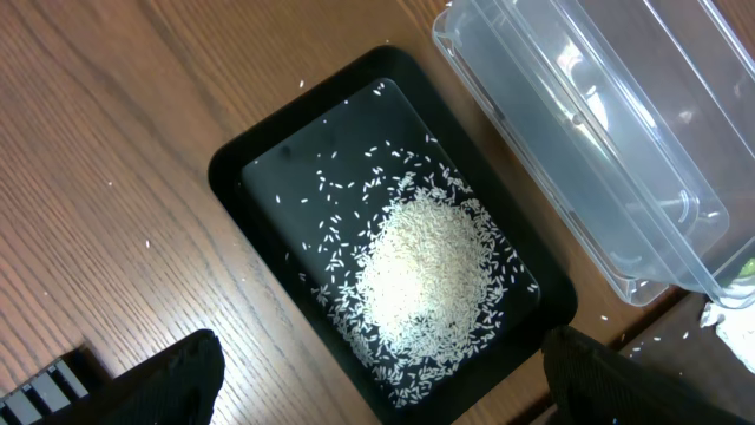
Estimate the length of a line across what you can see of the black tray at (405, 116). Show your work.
Actual size ≈ 28.8 cm
Opposite edges: (295, 100), (496, 383)
Size in pixels = √((496 - 295)² + (383 - 100)²) = 347 px
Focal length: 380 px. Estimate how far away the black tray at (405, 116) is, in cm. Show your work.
Distance from the camera = focal length × actual size / size in pixels = 380 × 28.8 / 347 = 31.5 cm
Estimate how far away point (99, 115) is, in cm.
30.7
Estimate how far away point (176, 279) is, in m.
0.307
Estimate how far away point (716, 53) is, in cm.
39.0
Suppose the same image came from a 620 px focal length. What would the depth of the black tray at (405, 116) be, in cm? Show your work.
Distance from the camera = focal length × actual size / size in pixels = 620 × 28.8 / 347 = 51.5 cm
